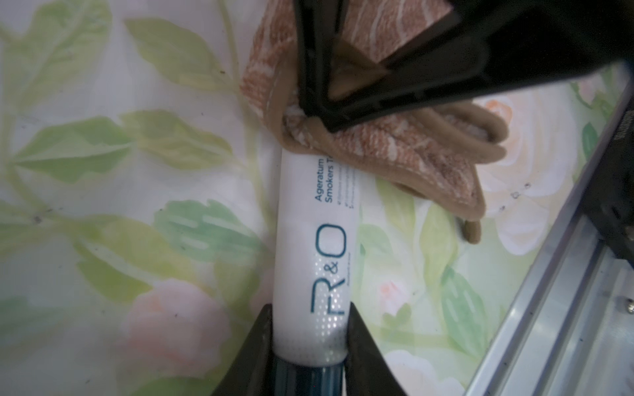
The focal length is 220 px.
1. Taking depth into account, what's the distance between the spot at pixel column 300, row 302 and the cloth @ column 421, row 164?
Approx. 70 millimeters.
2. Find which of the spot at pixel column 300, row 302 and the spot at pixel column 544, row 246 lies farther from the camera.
The spot at pixel column 544, row 246.
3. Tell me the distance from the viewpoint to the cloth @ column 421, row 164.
Approx. 93 millimeters.
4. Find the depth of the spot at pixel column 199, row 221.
Approx. 89 millimeters.
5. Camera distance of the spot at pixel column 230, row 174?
Approx. 94 millimeters.
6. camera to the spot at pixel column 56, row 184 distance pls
Approx. 80 millimeters.
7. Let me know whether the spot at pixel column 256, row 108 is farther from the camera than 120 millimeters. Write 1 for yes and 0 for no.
0
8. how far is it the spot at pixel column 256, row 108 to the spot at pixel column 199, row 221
Approx. 49 millimeters.
